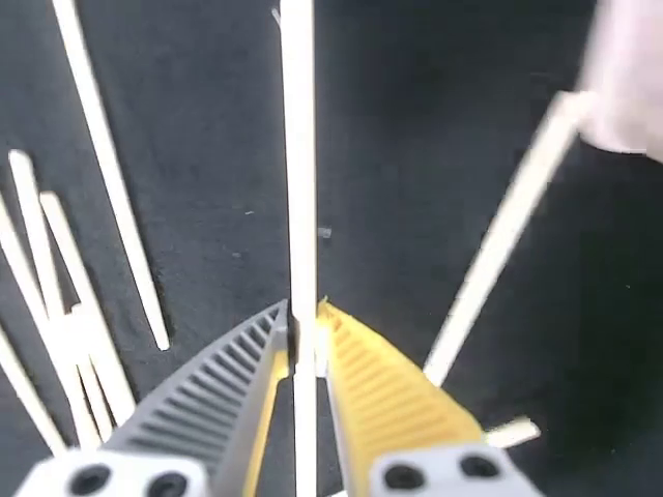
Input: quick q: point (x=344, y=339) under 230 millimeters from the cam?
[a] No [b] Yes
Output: [b]
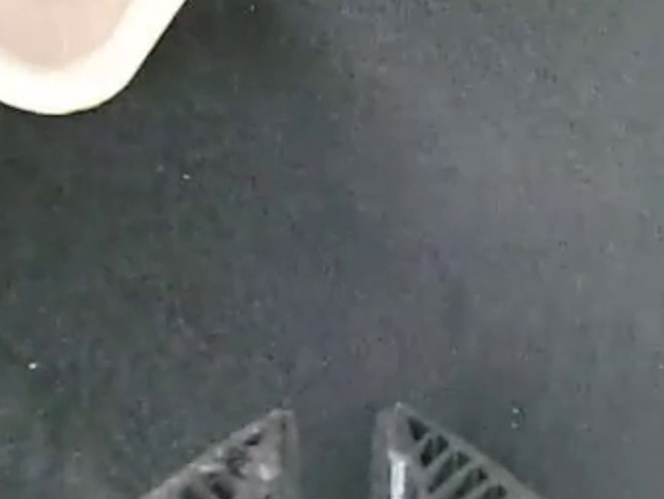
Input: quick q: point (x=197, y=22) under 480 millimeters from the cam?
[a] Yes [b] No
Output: [a]
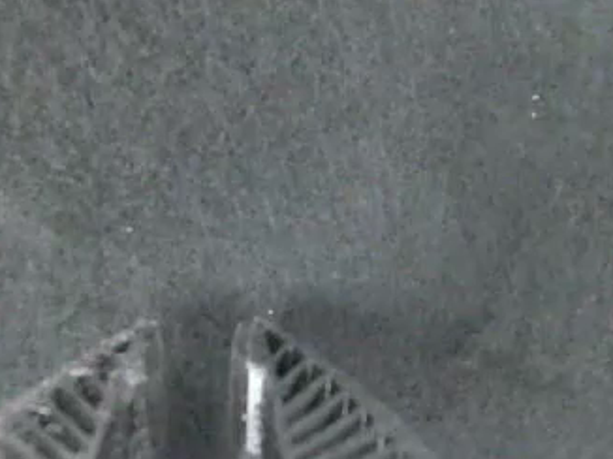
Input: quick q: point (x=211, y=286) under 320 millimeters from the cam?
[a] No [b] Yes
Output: [b]
